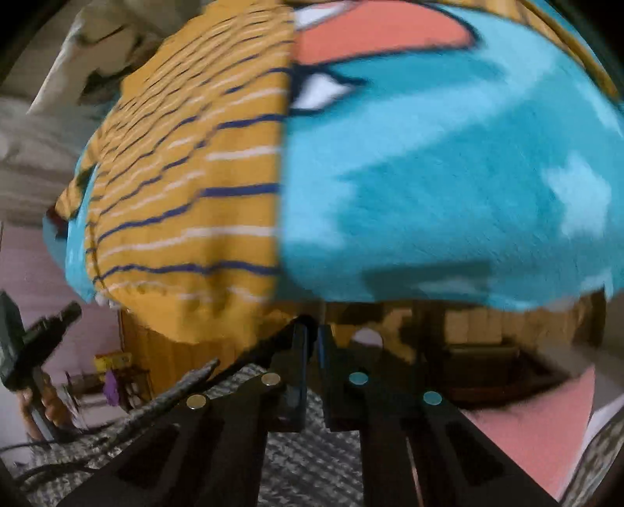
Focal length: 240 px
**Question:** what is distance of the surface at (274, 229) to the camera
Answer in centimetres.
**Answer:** 11.1 cm

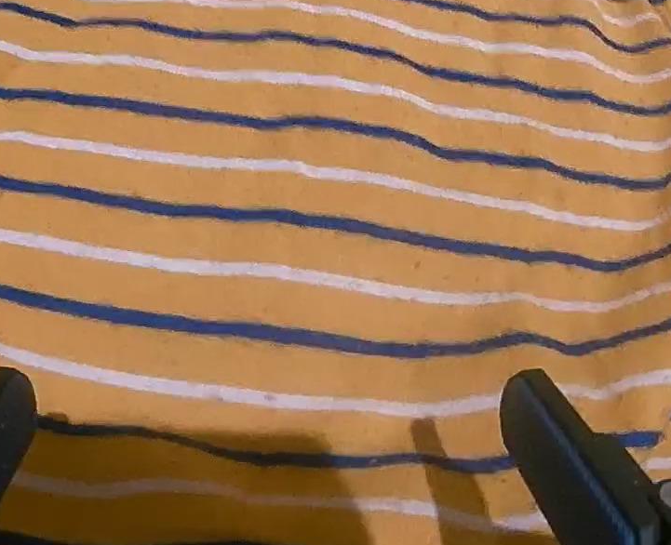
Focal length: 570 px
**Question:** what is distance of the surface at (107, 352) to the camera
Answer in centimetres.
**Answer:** 16.6 cm

